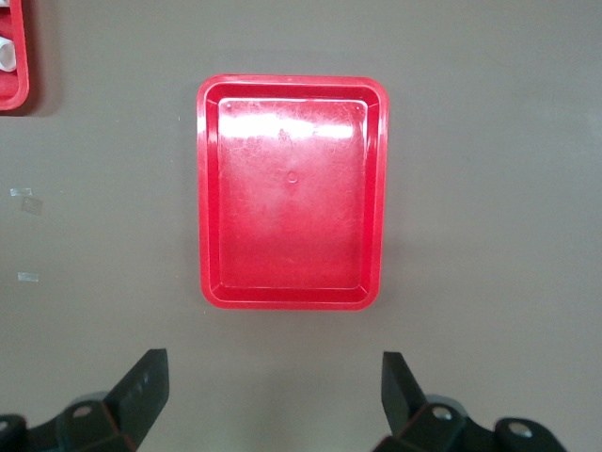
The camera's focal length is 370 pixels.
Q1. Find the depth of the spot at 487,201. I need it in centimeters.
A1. Approximately 55.3 centimeters.

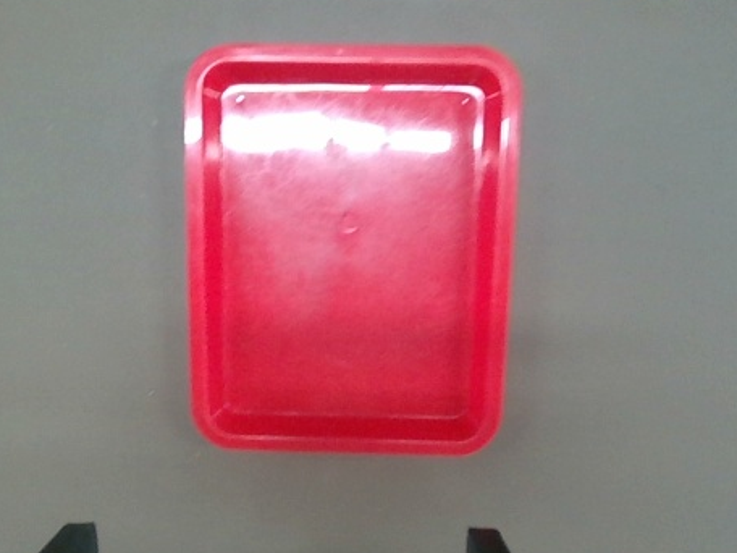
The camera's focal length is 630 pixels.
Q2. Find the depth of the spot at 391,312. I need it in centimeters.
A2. Approximately 54.9 centimeters.

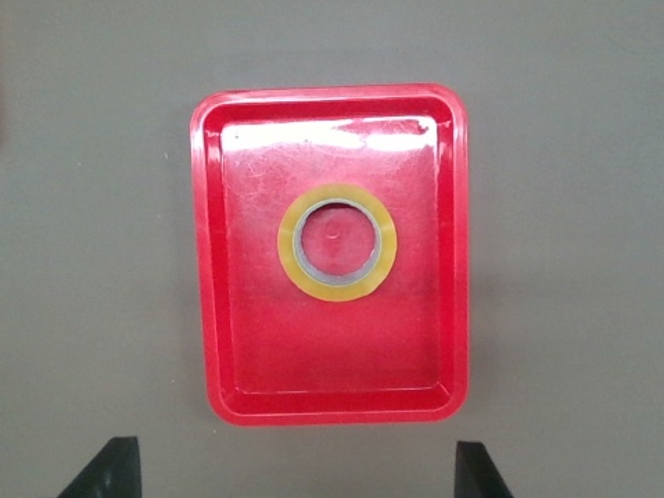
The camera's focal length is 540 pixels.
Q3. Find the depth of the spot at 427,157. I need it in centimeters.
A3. Approximately 54.2 centimeters.

